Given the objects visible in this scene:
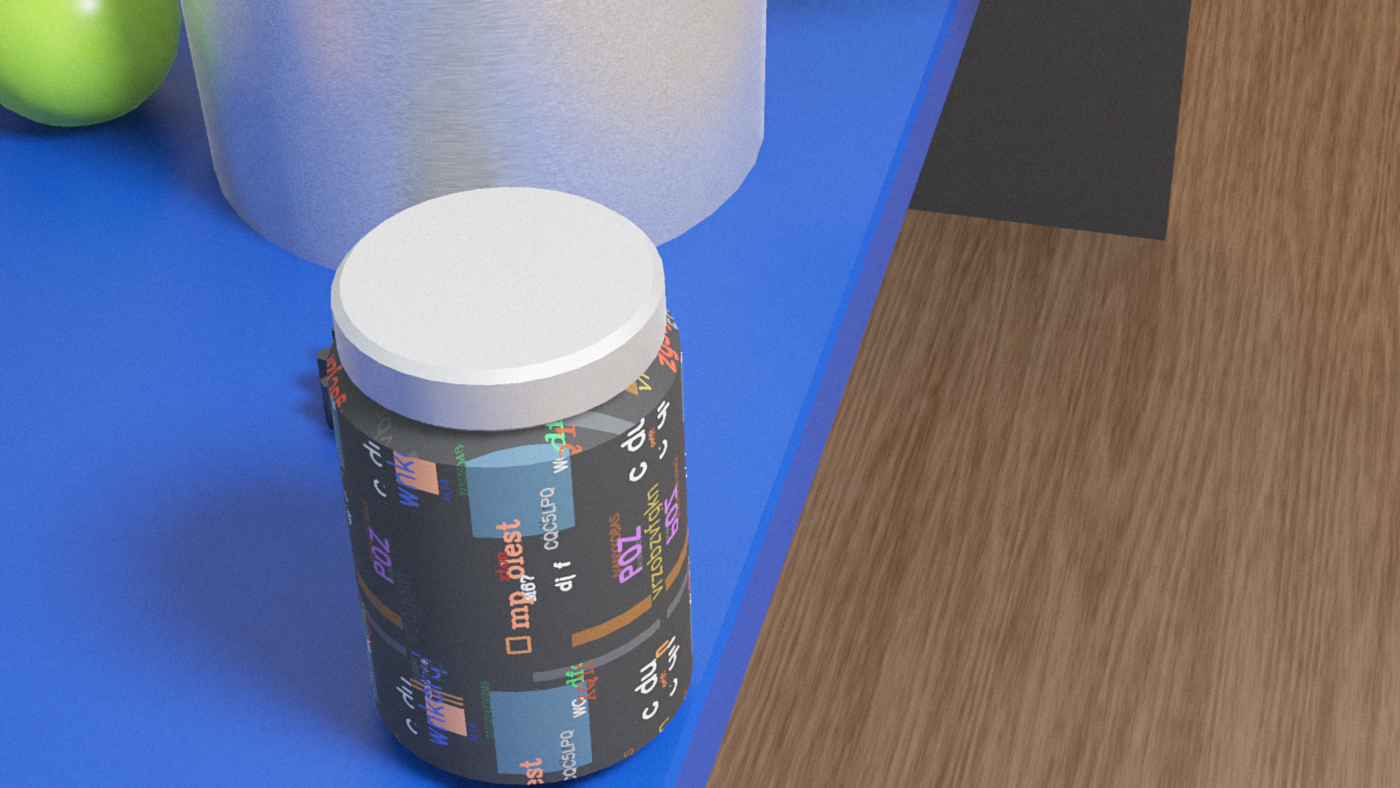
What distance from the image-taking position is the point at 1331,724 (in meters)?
1.784

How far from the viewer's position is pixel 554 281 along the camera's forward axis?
0.505m

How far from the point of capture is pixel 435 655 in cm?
52.8

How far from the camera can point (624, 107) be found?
67.8 cm

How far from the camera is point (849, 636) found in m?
1.866

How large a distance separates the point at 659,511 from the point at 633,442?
2.4cm

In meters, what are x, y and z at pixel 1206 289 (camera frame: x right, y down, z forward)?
(0.436, -0.090, 2.194)

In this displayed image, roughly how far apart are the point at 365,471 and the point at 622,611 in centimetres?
6.1

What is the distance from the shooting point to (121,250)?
2.357 ft

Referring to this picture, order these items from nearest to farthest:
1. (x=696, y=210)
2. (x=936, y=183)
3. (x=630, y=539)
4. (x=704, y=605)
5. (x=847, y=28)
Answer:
(x=630, y=539) < (x=704, y=605) < (x=696, y=210) < (x=847, y=28) < (x=936, y=183)

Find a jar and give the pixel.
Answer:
(514, 481)

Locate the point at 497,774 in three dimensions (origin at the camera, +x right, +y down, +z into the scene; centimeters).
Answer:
(-4.3, 8.1, 54.4)

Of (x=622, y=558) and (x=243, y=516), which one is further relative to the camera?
(x=243, y=516)

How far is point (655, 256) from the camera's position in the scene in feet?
1.680

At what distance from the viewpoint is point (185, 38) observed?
811mm

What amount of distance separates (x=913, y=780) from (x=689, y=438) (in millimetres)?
1145

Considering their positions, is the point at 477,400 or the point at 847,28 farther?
the point at 847,28

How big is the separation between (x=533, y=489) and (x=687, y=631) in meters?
0.077
